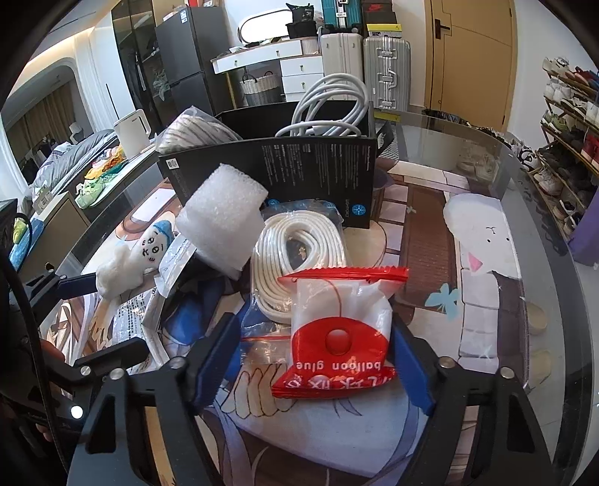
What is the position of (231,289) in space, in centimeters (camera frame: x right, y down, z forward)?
(-5.5, 2.1, 15.2)

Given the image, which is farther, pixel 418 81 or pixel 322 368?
pixel 418 81

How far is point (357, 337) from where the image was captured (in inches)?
3.79

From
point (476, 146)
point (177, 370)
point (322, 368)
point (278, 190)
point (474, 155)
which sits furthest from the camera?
point (476, 146)

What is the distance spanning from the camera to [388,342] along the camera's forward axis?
0.318ft

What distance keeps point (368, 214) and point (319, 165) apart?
0.171 feet

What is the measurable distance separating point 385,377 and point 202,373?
0.08m

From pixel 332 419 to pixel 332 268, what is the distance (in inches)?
3.06

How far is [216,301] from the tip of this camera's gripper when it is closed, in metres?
0.07

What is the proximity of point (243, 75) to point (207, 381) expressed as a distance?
2.54m

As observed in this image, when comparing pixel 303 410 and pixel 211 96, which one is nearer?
pixel 303 410

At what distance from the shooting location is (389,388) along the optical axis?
0.10 m

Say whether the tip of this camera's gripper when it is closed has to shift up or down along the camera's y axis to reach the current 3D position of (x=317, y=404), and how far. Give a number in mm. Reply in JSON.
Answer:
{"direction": "down", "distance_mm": 39}

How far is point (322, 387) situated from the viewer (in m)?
0.09

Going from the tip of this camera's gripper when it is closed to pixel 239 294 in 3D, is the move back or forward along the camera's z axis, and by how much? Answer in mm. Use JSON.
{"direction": "forward", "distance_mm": 20}

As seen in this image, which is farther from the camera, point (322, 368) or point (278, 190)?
point (278, 190)

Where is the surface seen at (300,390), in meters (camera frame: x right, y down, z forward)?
(-0.005, 0.060, 0.093)

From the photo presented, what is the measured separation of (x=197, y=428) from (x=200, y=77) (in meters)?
2.45

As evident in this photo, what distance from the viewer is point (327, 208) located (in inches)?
6.29

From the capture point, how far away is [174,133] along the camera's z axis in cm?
13.1

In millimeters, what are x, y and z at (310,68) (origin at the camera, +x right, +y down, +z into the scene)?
(-1, -1499, 1343)

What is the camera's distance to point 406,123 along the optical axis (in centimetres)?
39.1

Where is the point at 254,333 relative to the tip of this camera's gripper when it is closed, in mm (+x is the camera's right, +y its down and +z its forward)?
(-35, 8, 1)

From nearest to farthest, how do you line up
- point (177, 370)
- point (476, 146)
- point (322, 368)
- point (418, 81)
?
1. point (177, 370)
2. point (322, 368)
3. point (476, 146)
4. point (418, 81)

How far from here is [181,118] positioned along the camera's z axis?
4.88 inches

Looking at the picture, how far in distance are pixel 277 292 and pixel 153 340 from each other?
0.294 feet

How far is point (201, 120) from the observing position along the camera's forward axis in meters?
0.13
